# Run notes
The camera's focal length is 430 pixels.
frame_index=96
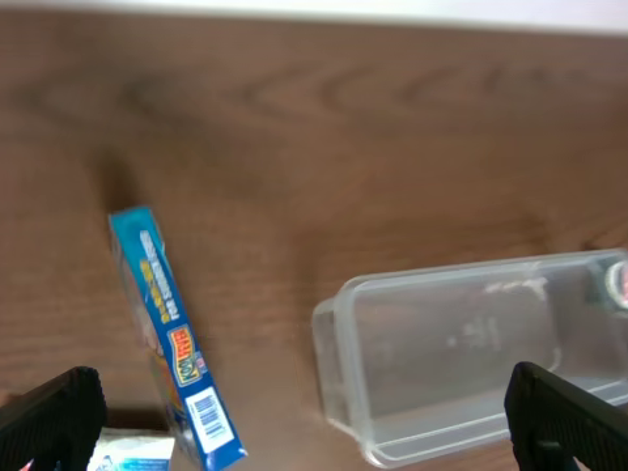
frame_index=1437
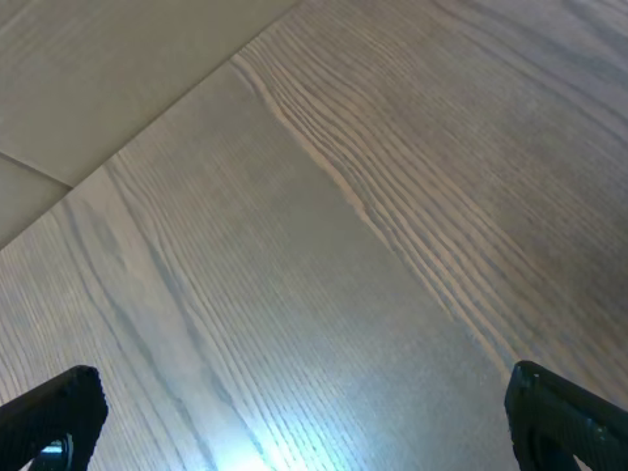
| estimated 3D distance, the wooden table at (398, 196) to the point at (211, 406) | 25.1 centimetres |
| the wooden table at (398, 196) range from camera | 38.6 centimetres |
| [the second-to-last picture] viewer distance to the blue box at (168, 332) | 25.0 centimetres |
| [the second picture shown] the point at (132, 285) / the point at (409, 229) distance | 28.4 centimetres |
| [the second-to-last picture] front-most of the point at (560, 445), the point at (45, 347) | The point at (560, 445) |
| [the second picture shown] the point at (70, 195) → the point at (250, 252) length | 25.6 centimetres |
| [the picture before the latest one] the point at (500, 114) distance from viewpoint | 55.6 centimetres |
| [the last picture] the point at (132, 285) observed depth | 43.4 centimetres |
